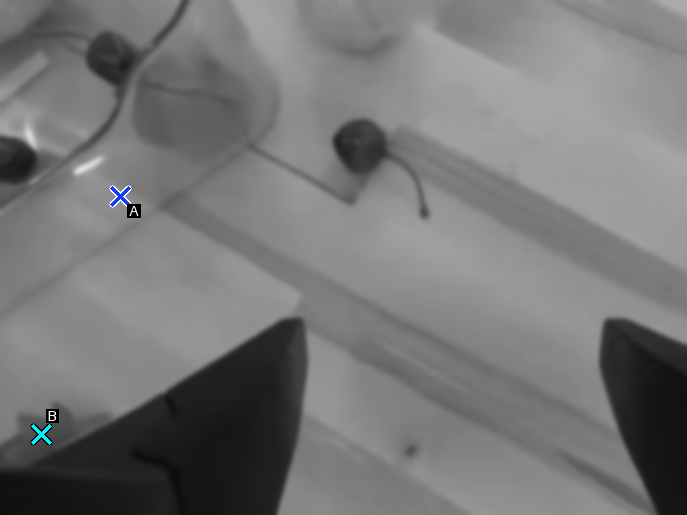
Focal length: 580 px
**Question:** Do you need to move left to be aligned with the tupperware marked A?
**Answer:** Yes

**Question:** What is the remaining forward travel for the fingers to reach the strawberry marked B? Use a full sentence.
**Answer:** The fingertips would draw even with the strawberry marked B after a forward move of 100 millimeters.

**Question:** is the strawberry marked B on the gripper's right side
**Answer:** No

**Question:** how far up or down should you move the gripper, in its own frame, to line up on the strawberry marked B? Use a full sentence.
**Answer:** The TCP, moving up or down in the tool frame to center on the strawberry marked B, needs to go 102 millimeters down.

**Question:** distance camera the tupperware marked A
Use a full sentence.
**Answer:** Judging by eye, the tupperware marked A is 265 millimeters from the camera.

